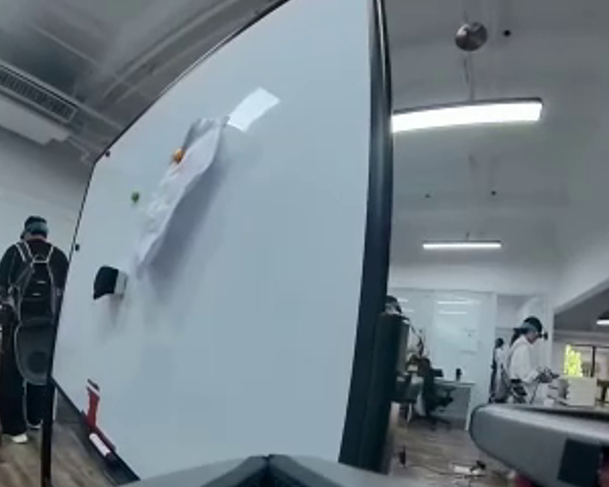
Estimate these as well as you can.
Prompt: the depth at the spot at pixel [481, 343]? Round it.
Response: roughly 4.5 metres

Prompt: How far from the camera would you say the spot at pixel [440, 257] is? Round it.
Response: roughly 5.4 metres

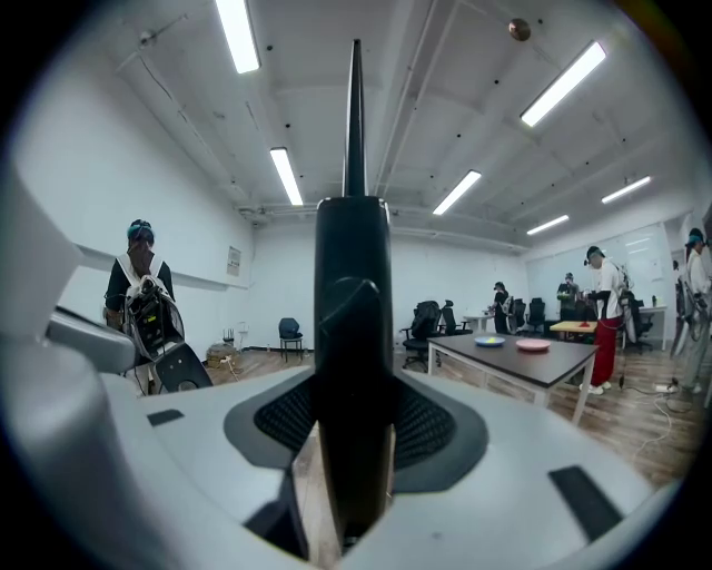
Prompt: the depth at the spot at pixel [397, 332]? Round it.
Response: roughly 3.5 metres

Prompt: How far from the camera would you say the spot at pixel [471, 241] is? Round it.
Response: roughly 3.9 metres

